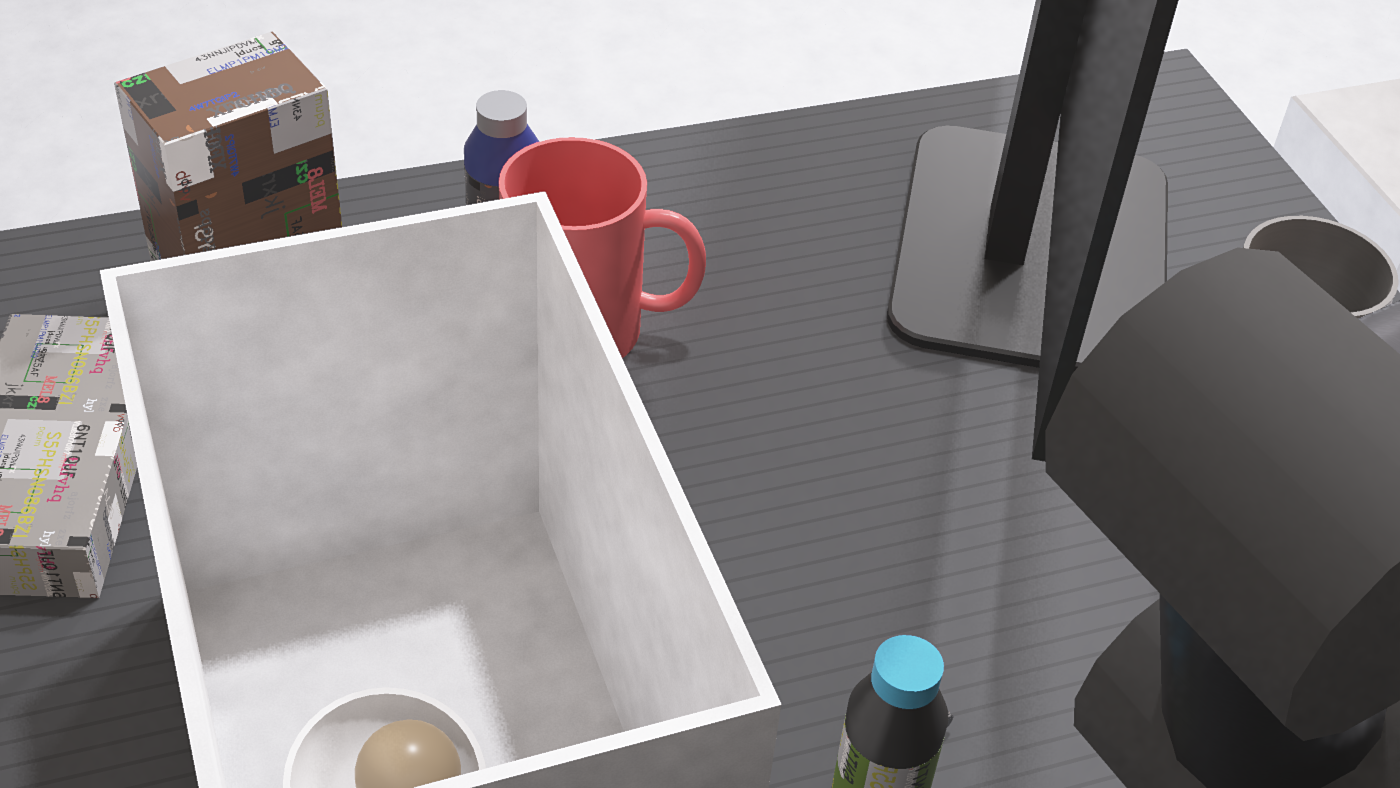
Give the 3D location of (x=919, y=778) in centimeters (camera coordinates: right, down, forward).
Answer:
(9.9, 17.3, 82.0)

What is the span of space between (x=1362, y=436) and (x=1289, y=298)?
5.6 cm

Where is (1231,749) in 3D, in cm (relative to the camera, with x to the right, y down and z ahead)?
(18.4, 12.3, 63.1)

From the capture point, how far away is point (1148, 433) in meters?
0.535

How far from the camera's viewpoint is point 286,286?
82.3cm

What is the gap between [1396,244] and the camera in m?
2.211

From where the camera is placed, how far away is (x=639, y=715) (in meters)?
0.853

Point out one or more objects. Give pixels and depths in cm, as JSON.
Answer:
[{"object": "ball", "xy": [406, 756], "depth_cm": 78.3}, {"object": "box", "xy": [61, 455], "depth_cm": 95.2}]

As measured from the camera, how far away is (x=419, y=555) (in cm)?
96.6

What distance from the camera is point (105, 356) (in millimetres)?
1005

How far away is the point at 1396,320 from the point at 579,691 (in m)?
0.467

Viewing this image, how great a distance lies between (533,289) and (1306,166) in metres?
1.730

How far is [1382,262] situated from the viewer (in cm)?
104.8

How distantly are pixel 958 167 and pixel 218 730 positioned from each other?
61.3cm

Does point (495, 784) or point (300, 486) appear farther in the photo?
point (300, 486)

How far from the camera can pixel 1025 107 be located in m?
1.068

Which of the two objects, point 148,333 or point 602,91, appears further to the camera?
point 602,91
